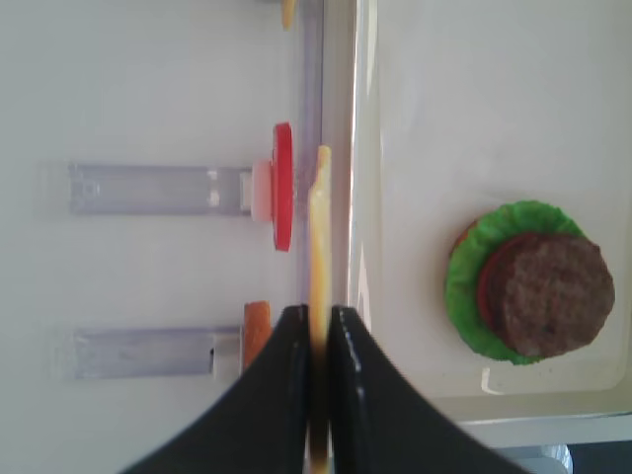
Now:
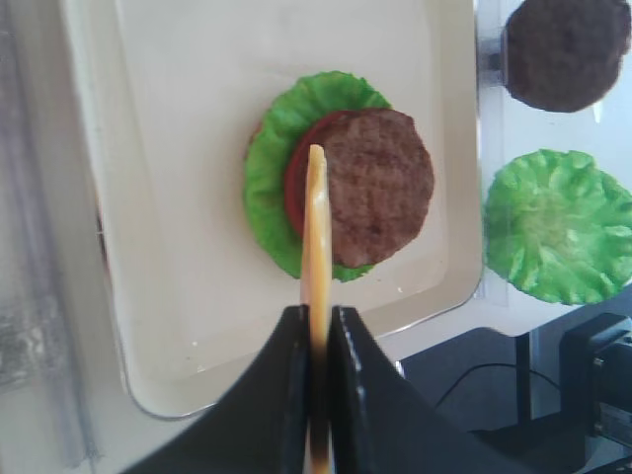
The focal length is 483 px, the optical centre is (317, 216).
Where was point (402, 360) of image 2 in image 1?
[562, 448]
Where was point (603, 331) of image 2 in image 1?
out of view
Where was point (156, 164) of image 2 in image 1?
[388, 250]
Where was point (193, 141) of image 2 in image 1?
[415, 238]
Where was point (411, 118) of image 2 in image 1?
[597, 247]
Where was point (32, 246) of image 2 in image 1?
[307, 292]
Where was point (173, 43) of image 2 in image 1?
[414, 171]
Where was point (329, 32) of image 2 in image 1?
[536, 164]
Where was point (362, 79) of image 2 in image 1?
[558, 208]
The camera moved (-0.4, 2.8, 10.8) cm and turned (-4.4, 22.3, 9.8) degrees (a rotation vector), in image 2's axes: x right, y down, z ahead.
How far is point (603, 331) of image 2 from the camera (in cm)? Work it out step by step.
Match in image 1: out of view, so can't triangulate
Depth ≈ 50.0 cm
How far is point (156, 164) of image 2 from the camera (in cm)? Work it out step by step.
Match in image 1: (388, 250)
Lens distortion: small
With the camera's turn undone = (388, 250) rotated by (4.4, -22.3, -9.8) degrees = (200, 216)
Parallax in y = 216 - 164 = 52 px
Pixels from centre = 216 - 216 = 0 px
Depth = (focal length × move down - pixels from centre × move ahead) / parallax = (483 × 2.8 - 0 × 10.8) / 52 = (1352.4 - 0) / 52 = 1352.4 / 52 = 26.0 cm
